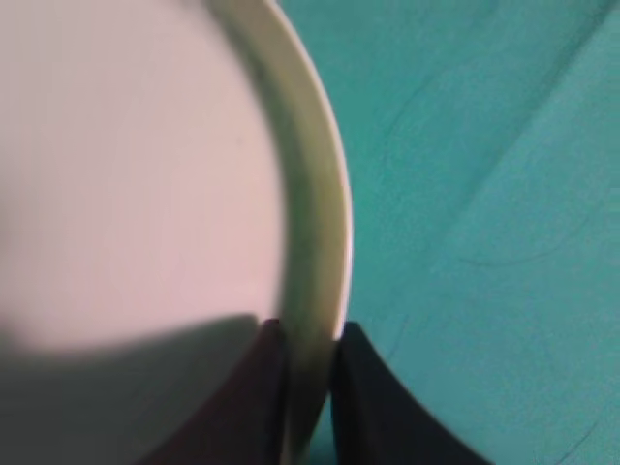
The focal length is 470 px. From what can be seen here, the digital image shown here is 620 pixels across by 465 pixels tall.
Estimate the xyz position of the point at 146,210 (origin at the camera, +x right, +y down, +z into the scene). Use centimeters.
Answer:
(-4.0, -0.1, 11.6)

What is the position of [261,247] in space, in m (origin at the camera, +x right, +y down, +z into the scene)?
(-0.013, 0.008, 0.121)

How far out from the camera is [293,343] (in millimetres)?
122

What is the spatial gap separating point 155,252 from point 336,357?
5.0 cm

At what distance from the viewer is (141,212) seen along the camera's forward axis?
116 mm

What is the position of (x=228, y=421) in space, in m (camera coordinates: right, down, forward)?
(-0.013, 0.032, 0.074)

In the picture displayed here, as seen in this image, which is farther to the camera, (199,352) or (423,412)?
(199,352)

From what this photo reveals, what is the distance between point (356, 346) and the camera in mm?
100

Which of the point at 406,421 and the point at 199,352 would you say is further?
the point at 199,352

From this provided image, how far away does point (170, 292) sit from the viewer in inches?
4.56

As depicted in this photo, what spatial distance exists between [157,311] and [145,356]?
0.035ft

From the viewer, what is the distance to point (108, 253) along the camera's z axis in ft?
0.373

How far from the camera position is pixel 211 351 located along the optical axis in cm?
11.7

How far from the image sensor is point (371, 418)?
0.075 meters

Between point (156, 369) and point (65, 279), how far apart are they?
0.099ft

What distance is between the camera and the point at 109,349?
11.3 cm

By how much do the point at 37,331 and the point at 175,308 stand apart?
0.031 meters

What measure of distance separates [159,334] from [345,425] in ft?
0.163

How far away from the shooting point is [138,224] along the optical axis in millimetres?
115

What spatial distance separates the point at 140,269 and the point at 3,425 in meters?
0.046

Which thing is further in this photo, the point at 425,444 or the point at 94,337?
the point at 94,337
